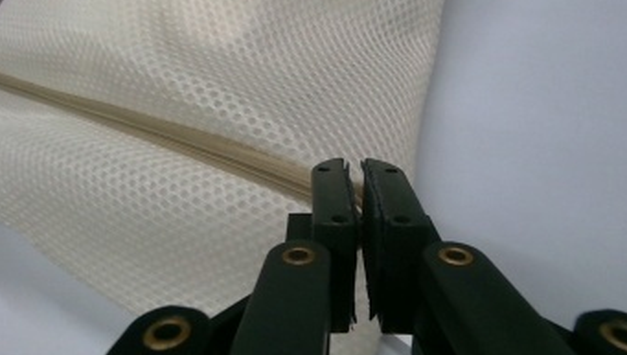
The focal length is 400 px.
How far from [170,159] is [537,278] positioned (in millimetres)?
139

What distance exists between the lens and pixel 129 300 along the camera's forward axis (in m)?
0.156

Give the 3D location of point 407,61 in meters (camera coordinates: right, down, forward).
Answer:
(0.042, -0.052, 0.178)

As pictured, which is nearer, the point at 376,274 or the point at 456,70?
the point at 376,274

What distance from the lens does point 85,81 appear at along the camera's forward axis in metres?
0.175

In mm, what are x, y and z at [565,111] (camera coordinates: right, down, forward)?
(114, -30, 178)

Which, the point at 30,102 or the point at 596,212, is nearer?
the point at 596,212

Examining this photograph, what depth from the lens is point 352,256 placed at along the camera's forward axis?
0.254 ft

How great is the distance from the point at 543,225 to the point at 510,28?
119 mm

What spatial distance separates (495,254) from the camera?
0.496ft

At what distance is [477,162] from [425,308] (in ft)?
0.406

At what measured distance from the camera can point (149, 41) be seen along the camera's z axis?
0.530 feet

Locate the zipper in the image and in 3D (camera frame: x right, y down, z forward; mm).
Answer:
[160, 133], at (-59, -17, 157)

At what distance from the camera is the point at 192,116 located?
14.9 centimetres

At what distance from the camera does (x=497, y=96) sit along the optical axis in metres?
0.194

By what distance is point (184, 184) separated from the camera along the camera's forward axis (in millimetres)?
132

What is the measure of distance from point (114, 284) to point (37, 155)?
0.208 feet

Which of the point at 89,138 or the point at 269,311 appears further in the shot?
the point at 89,138
